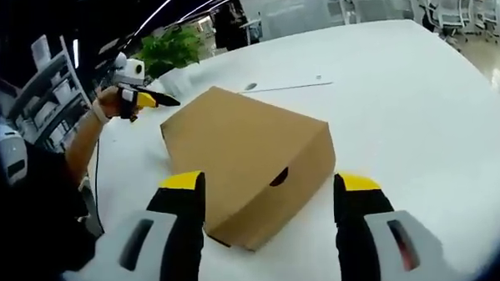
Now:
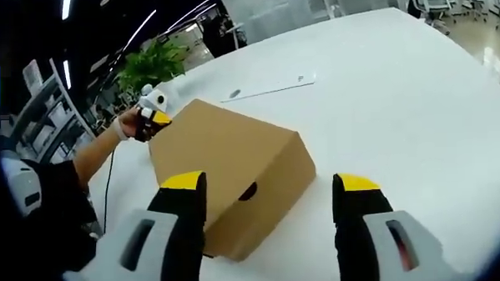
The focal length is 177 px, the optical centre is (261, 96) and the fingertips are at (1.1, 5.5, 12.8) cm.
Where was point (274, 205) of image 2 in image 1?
[298, 192]
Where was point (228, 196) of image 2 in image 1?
[254, 184]
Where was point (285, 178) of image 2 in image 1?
[311, 166]
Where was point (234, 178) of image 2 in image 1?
[263, 163]
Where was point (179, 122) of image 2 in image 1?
[196, 109]
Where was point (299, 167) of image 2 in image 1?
[323, 157]
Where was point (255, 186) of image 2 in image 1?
[286, 171]
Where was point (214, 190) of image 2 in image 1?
[233, 181]
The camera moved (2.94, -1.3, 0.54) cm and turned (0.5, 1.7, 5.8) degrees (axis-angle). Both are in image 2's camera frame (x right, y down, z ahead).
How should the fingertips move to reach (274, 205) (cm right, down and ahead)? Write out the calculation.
In image 1: (298, 192)
Lens distortion: too large to triangulate
Estimated depth ~ 15.6 cm
Right of the camera ~ 1.3 cm
Down from the camera ~ 11.2 cm
Offset = (right, down, depth) - fingertips = (1.3, 11.2, 15.6) - (1.1, 5.5, 12.8) = (0.2, 5.7, 2.8) cm
Between the fingers? no
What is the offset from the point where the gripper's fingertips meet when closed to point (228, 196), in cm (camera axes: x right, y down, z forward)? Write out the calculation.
In image 1: (254, 184)
Lens distortion: too large to triangulate
Estimated depth ~ 13.5 cm
Right of the camera ~ -2.9 cm
Down from the camera ~ 8.7 cm
Offset = (right, down, depth) - fingertips = (-2.9, 8.7, 13.5) - (1.1, 5.5, 12.8) = (-4.0, 3.2, 0.7) cm
Between the fingers? no
